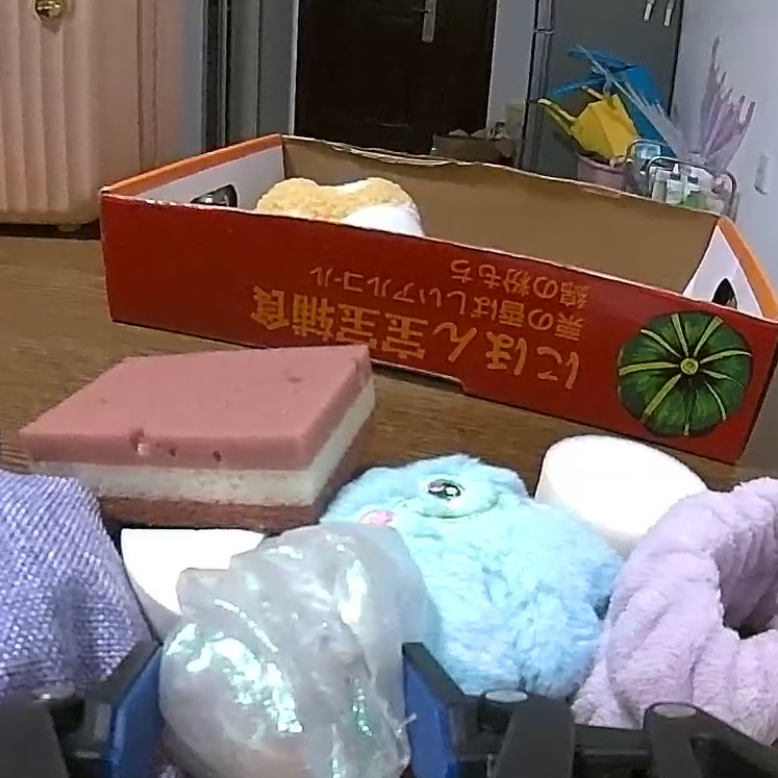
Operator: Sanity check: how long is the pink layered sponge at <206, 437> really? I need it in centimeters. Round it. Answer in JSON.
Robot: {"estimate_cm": 11}
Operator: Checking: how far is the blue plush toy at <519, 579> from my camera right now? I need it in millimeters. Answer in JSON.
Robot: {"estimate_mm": 190}
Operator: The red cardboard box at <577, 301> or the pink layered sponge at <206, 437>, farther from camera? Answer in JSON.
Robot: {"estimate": "red cardboard box"}
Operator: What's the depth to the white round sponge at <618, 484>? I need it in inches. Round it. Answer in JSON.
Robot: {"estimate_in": 9}
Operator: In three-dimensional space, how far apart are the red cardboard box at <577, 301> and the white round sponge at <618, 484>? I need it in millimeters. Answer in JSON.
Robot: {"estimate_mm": 102}
